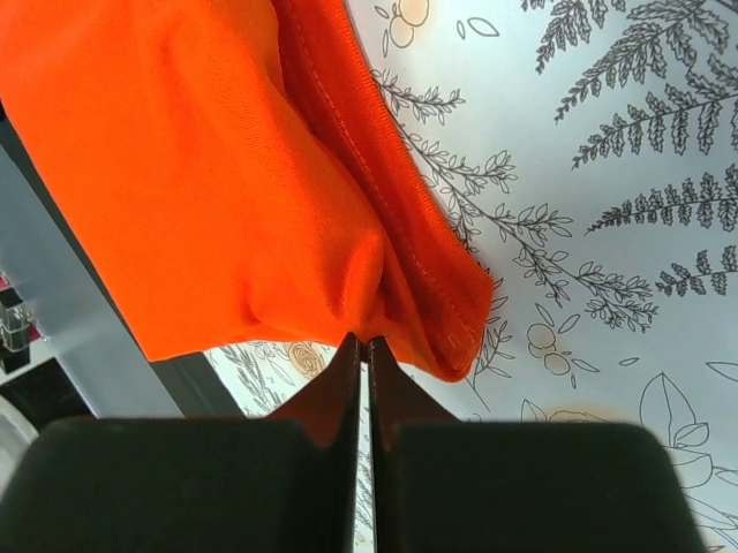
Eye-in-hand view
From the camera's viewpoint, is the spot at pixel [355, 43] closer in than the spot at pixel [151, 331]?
Yes
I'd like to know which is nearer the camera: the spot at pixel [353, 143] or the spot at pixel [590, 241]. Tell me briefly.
The spot at pixel [590, 241] is the nearer one.
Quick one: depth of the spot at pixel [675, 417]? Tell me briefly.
128 millimeters, roughly.
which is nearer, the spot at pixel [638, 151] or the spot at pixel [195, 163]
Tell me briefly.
Pretty sure it's the spot at pixel [638, 151].
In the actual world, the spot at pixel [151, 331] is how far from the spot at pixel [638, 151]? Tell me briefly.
Estimated: 229 millimeters.
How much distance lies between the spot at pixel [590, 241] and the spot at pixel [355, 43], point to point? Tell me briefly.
Just about 92 millimeters.
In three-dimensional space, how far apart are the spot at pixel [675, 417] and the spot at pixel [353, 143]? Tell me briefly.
Best guess: 129 millimeters.
